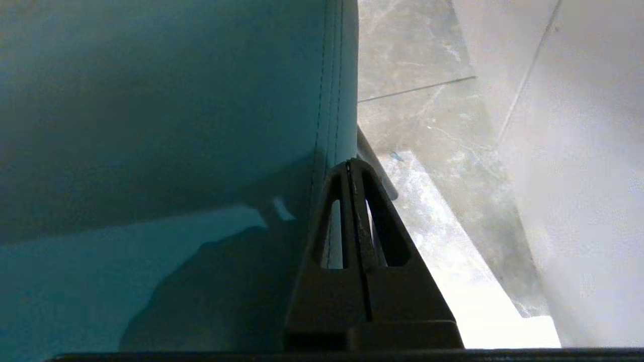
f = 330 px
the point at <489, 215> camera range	26.4 inches
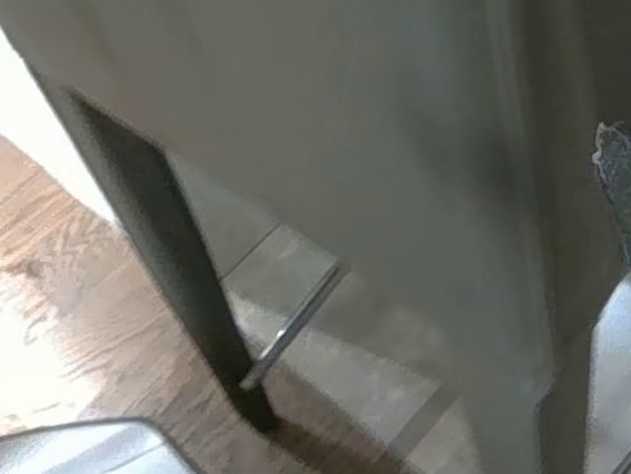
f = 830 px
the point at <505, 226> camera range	9.3 inches
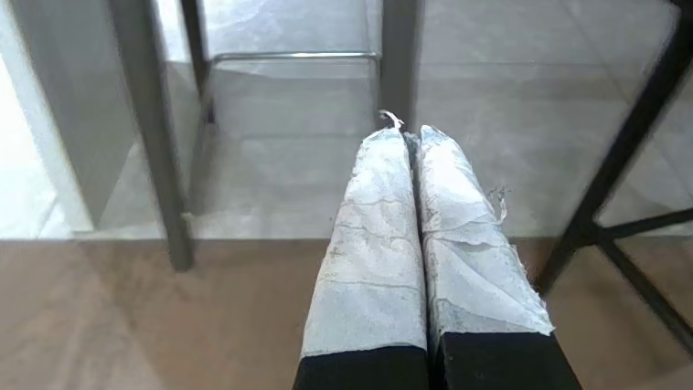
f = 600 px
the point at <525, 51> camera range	61.4 inches
